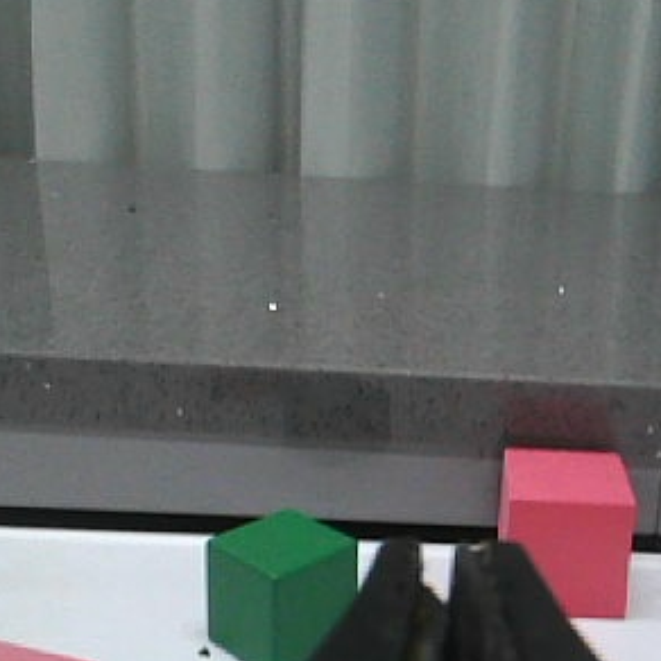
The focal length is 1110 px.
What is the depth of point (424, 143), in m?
1.194
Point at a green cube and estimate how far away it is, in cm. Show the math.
Location: (277, 571)
Edges: (228, 649), (314, 521)
Span in the image = √((314 − 228)² + (649 − 521)²) = 154 px
True span ≈ 6.5 cm
Distance from the camera = focal length × true span ÷ span in the image = 1110 × 6.5 ÷ 154 = 46.9 cm
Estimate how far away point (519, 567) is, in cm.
11.7
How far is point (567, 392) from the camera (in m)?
0.569
